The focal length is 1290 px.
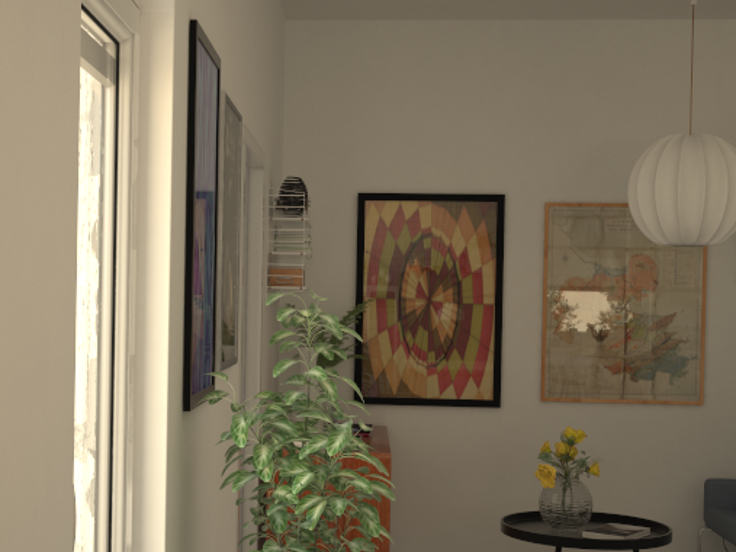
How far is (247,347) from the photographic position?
5.59 m

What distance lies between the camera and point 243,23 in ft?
15.3

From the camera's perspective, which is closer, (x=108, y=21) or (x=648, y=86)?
(x=108, y=21)

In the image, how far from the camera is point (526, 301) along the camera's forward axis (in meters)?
6.96

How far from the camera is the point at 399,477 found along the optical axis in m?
6.94

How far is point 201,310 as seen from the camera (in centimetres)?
347

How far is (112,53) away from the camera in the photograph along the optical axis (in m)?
2.89

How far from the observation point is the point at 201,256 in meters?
3.45

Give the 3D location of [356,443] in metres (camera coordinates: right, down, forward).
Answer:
(-0.03, 0.41, 3.16)

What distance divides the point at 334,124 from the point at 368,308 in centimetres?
101

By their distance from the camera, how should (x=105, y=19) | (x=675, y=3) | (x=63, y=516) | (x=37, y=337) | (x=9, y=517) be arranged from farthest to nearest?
(x=675, y=3), (x=105, y=19), (x=63, y=516), (x=37, y=337), (x=9, y=517)

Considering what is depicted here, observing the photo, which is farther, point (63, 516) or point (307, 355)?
point (307, 355)

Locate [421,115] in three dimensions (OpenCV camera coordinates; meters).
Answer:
(0.28, -0.86, 6.98)

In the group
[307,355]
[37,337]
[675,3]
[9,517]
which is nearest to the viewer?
[9,517]

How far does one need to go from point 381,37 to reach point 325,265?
4.12 feet

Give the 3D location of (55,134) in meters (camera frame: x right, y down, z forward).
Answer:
(-0.46, -0.21, 1.89)

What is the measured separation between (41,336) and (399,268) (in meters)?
5.17

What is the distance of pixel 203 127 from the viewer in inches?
137

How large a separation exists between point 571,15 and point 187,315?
418cm

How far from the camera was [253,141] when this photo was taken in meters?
5.07

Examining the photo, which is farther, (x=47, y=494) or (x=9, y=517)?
(x=47, y=494)

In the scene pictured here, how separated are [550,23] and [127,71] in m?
4.40

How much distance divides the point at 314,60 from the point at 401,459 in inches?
86.6
